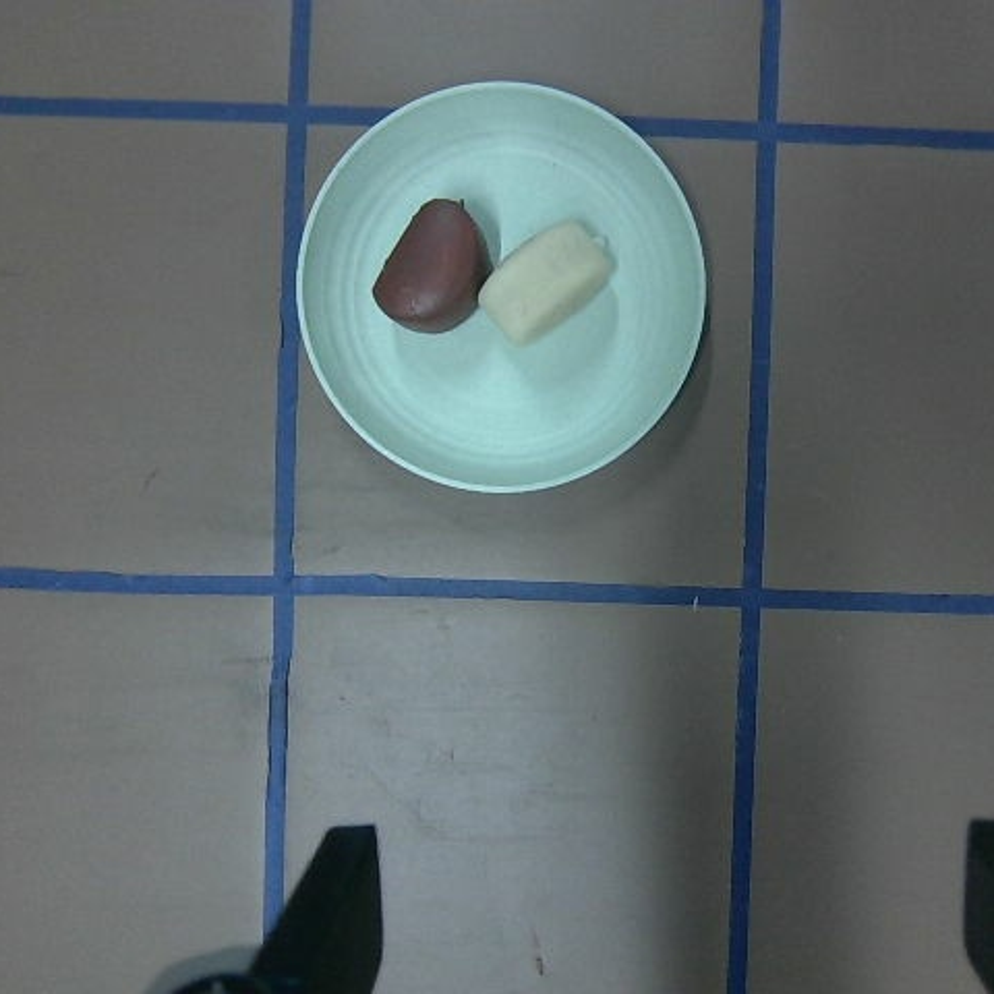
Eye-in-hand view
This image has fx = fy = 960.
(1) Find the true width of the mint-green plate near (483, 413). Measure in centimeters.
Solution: 19.9 cm
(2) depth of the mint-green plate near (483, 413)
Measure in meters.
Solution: 0.491 m
